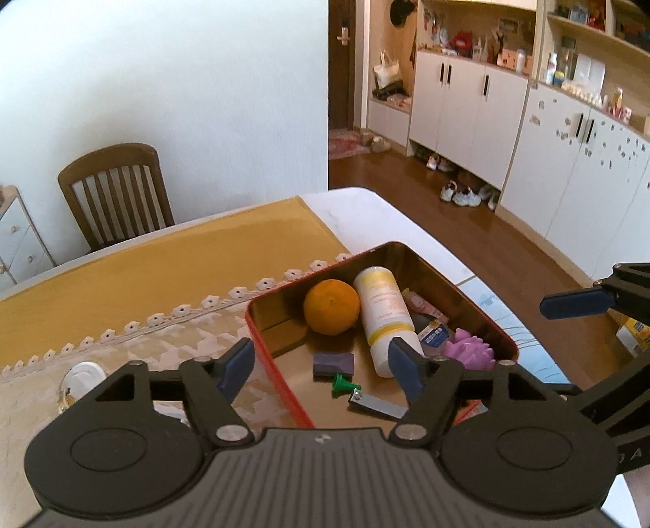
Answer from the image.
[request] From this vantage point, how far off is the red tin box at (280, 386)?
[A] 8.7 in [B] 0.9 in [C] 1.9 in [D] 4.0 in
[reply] [A] 8.7 in
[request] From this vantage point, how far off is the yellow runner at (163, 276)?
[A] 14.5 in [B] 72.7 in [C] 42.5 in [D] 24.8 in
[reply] [A] 14.5 in
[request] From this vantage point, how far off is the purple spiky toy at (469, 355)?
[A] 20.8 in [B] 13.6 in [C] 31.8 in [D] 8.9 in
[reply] [D] 8.9 in
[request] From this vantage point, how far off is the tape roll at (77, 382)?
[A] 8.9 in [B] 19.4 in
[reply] [A] 8.9 in
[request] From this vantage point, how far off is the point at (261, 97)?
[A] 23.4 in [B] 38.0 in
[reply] [B] 38.0 in
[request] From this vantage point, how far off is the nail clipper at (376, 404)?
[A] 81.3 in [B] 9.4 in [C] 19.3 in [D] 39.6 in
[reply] [B] 9.4 in
